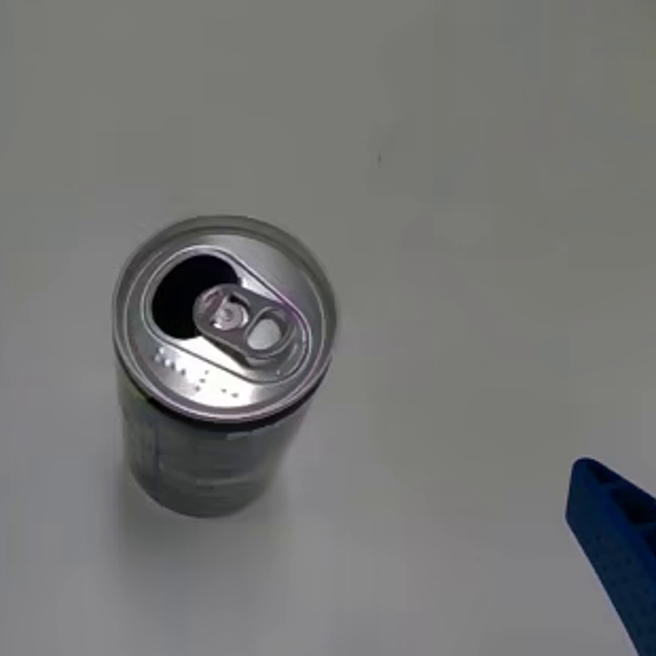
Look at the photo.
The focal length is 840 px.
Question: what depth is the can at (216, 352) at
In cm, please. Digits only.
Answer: 18.6

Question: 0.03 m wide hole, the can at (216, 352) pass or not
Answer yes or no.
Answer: No.

